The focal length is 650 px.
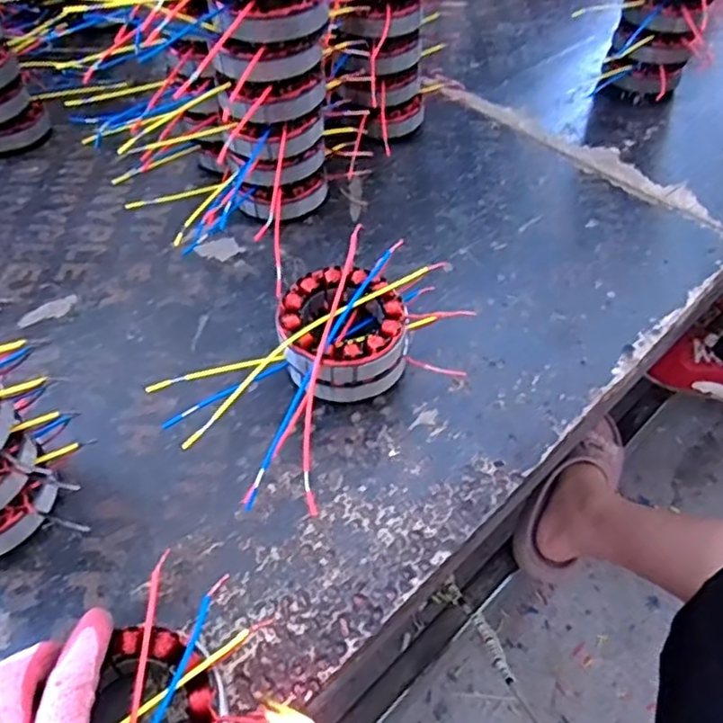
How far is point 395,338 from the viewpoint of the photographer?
1.407 ft

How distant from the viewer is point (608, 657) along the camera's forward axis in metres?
0.870

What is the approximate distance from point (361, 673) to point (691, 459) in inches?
24.29

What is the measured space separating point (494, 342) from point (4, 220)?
0.458m

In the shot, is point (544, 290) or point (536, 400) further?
point (544, 290)

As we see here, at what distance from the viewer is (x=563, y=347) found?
19.43 inches

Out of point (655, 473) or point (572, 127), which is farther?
point (655, 473)

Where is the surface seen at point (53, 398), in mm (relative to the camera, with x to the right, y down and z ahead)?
(-219, 27, 463)

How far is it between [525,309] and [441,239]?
0.108m

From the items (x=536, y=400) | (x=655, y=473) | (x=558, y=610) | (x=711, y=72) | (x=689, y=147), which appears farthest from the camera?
(x=655, y=473)

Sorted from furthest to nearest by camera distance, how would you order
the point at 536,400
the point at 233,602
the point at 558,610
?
1. the point at 558,610
2. the point at 536,400
3. the point at 233,602

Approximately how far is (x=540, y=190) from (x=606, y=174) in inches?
2.91

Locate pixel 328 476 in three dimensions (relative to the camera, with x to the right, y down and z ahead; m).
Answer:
(-0.022, 0.075, 0.428)

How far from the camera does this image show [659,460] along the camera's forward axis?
1036 millimetres

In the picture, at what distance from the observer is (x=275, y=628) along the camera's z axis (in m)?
0.363

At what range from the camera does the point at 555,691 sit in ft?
2.787

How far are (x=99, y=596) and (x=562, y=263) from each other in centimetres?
43.1

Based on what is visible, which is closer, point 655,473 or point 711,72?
point 711,72

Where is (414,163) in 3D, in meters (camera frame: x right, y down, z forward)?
(0.053, -0.198, 0.652)

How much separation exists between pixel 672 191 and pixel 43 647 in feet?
2.003

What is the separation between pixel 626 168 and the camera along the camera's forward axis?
0.636m

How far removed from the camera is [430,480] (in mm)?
423

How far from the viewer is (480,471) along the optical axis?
1.399 ft
